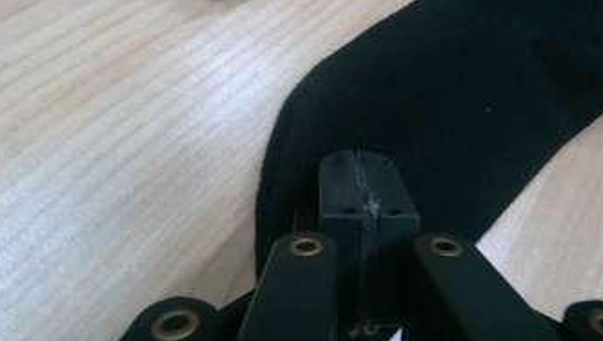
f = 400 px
1. If I'm looking through this camera, how far away is pixel (578, 272)?
121 millimetres
2. In terms of distance to the camera, which is greater: the sock @ (474, 91) or pixel (189, 294)?
The sock @ (474, 91)
3. Which is farther out, pixel (365, 146) or pixel (326, 287)?
Pixel (365, 146)
4. Is pixel (109, 126) nearer to the camera than pixel (442, 260), or the other way round?
Pixel (442, 260)
5. How far into the scene is pixel (298, 11), counting from the camera?
142 millimetres
6. Q: distance between the sock @ (474, 91) and pixel (189, 294)?
112 millimetres
